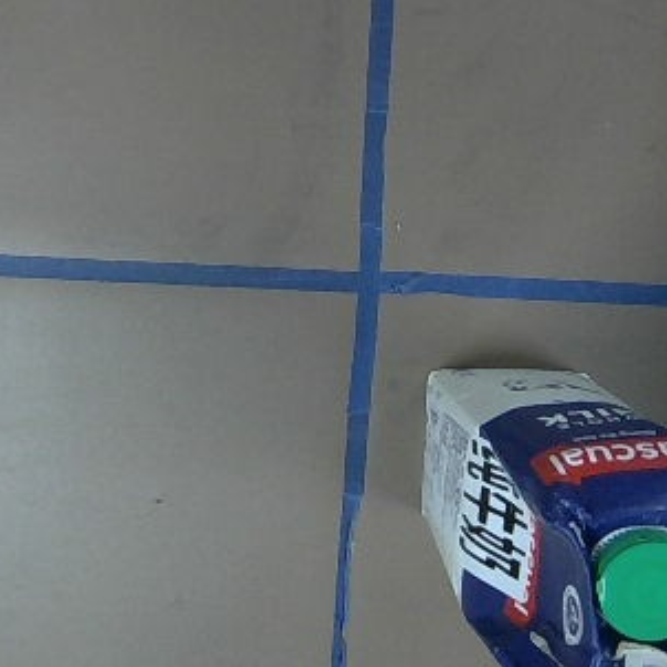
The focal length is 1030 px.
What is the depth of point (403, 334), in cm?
47.8
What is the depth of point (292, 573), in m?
0.499
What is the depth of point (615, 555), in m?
0.297
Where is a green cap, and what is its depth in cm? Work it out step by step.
Position in the image: (659, 593)
Edges: (659, 531), (659, 639)
Size in pixels = 639 - 531 = 108 px
Physical size ≈ 3.2 cm
Depth = focal length × physical size / size in pixels = 1030 × 3.2 / 108 = 30.5 cm
